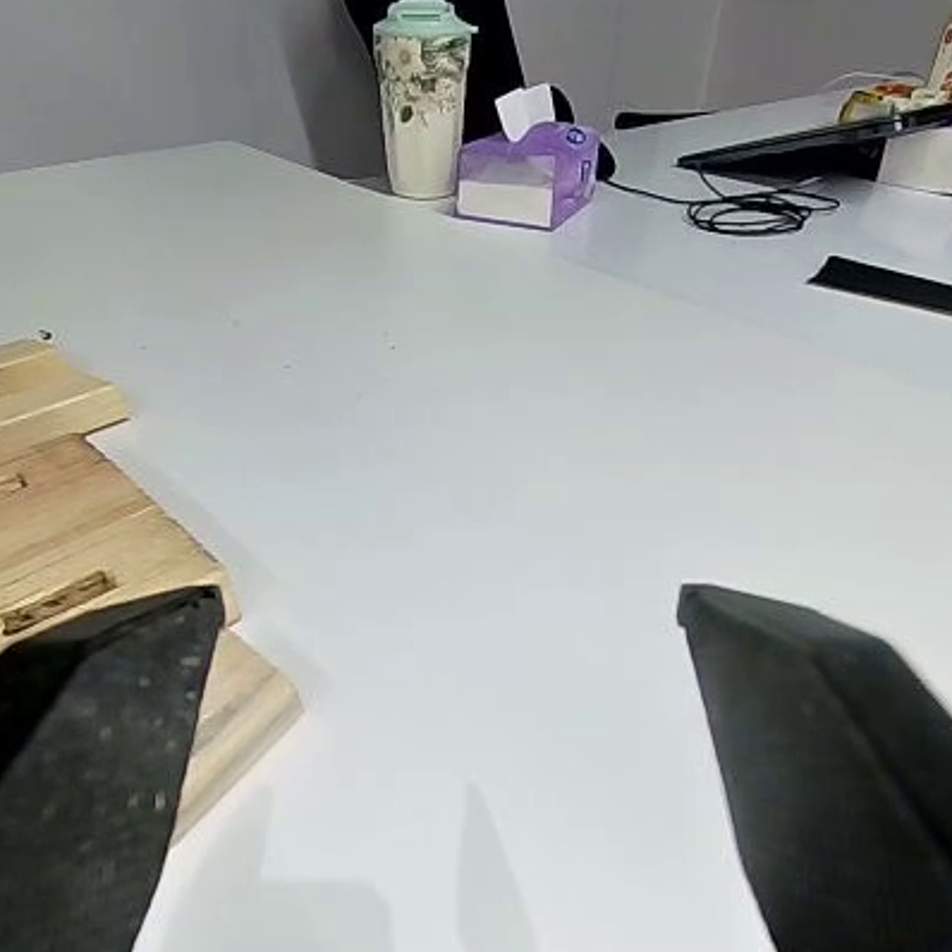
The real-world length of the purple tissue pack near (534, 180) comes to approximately 12.6 centimeters.
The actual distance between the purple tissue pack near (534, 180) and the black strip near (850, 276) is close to 27.0 centimeters.
